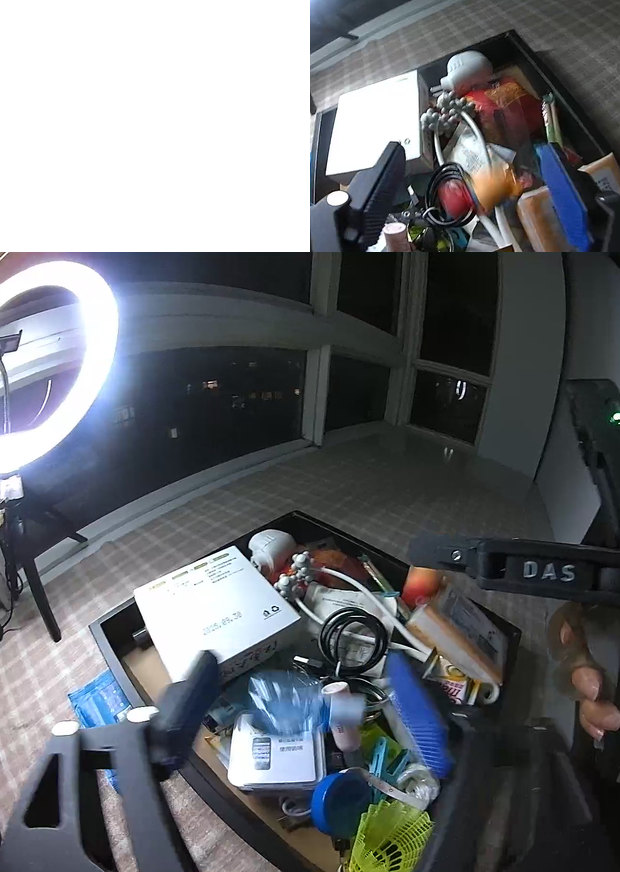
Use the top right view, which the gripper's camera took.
[request] Say which is nearer to the lens: the pink-capped tube at (397, 244) or point (357, 81). Reply in plain English.
[reply] Comparing the pink-capped tube at (397, 244) with point (357, 81), the nearer to the camera is the pink-capped tube at (397, 244).
[request] Give the depth of point (407, 34) relative to the camera. Reply in plain English.
[reply] From where the picture was taken, point (407, 34) is about 50.7 cm away.
[request] Point (336, 123) — depth? Reply in plain English.
[reply] From where the picture was taken, point (336, 123) is about 30.3 cm away.
[request] Say the depth of point (431, 190). Reply in plain English.
[reply] From where the picture was taken, point (431, 190) is about 23.4 cm away.
